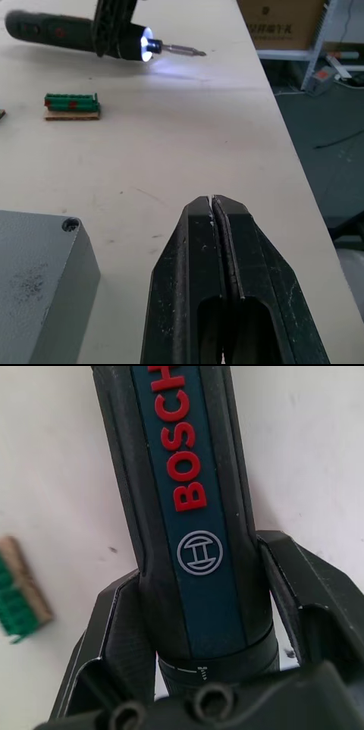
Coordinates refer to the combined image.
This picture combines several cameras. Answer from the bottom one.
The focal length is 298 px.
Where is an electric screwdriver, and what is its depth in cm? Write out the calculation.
Pixel: (190, 517)
Edges: (130, 530), (251, 506)
Span in pixels = sqrt((251 - 130)^2 + (530 - 506)^2) = 123 px
Physical span: about 3.2 cm
Depth = focal length * physical span / span in pixels = 298 * 3.2 / 123 = 7.8 cm
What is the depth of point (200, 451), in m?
0.071
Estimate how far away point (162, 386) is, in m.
0.068
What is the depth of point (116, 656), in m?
0.066
